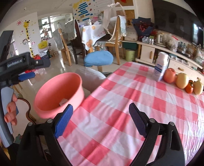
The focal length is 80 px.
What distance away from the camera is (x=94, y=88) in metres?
0.39

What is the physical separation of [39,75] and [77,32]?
5.201 feet

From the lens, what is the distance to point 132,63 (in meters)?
0.46

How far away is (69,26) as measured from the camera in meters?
1.00

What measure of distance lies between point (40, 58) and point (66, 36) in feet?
5.48

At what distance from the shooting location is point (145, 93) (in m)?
0.26

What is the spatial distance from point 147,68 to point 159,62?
0.14 metres

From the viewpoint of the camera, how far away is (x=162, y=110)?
0.612 ft

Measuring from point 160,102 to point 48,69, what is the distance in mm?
2391

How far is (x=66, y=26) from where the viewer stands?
1.05 metres

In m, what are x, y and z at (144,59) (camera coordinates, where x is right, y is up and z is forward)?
(0.789, 0.420, 1.198)

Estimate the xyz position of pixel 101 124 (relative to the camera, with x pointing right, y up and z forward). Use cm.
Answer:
(0.2, -11.3, 19.0)

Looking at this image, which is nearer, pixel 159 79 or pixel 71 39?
pixel 159 79

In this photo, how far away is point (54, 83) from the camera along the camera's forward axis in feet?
1.07

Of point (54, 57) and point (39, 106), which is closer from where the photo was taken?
point (39, 106)

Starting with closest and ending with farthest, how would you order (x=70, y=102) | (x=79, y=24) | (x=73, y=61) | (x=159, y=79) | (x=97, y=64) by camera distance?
1. (x=70, y=102)
2. (x=159, y=79)
3. (x=97, y=64)
4. (x=79, y=24)
5. (x=73, y=61)

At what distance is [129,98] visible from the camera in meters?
0.25
